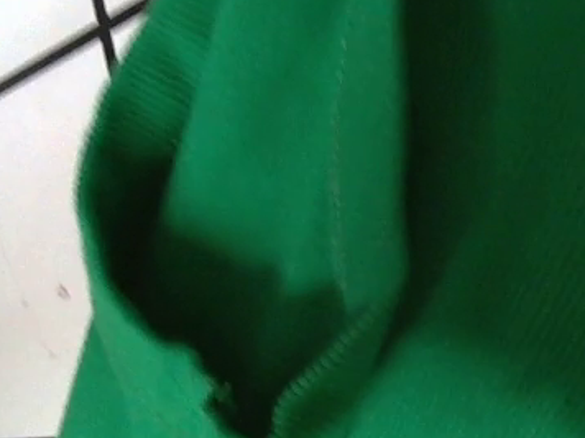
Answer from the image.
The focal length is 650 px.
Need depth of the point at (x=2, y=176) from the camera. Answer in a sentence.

The estimated depth of the point at (x=2, y=176) from the camera is 18.9cm.

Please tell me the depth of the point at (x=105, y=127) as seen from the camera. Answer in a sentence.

Relative to the camera, the point at (x=105, y=127) sits at a depth of 12.7cm.

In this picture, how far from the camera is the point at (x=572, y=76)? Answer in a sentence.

Measured from the camera, the point at (x=572, y=76) is 9.6cm away.

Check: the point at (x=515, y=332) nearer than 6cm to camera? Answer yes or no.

no

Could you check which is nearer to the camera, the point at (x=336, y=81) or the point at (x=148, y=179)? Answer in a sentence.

In the comparison between the point at (x=336, y=81) and the point at (x=148, y=179), the closer to the camera is the point at (x=336, y=81).

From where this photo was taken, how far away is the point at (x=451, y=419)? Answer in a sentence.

From the viewpoint of this photo, the point at (x=451, y=419) is 11.2cm away.

